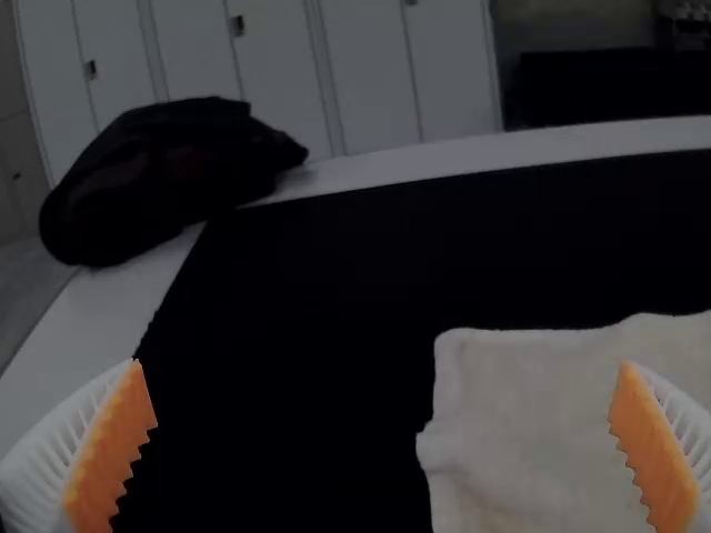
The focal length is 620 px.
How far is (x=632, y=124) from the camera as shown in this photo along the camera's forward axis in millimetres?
1035

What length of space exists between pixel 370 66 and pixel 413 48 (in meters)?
0.152

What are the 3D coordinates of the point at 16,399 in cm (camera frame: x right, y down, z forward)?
(-38.8, 12.7, 51.2)

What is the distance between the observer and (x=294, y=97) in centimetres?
195.3

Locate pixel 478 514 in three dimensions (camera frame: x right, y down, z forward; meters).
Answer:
(0.051, 0.133, 0.317)

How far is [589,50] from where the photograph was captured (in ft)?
11.806

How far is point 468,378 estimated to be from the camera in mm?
437

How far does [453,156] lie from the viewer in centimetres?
97.8

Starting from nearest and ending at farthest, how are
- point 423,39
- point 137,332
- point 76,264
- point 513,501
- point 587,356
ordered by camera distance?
point 513,501 < point 587,356 < point 137,332 < point 76,264 < point 423,39

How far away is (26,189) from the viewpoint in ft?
11.615

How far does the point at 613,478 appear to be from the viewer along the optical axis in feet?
1.056

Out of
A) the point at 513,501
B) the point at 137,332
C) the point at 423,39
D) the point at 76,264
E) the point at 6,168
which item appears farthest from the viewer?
the point at 6,168

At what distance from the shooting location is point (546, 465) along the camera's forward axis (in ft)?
1.115

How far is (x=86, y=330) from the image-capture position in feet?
2.069

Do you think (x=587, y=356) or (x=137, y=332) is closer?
(x=587, y=356)

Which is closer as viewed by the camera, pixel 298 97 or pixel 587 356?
pixel 587 356

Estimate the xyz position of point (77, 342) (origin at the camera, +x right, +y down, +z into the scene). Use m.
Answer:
(-0.350, 0.073, 0.605)

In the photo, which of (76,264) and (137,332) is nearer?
(137,332)

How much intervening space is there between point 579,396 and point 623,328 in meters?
0.096

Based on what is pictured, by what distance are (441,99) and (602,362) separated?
161.6 centimetres

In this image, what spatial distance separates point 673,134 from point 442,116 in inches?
41.91

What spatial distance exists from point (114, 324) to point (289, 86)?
1.477 meters

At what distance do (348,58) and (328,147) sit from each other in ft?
1.045
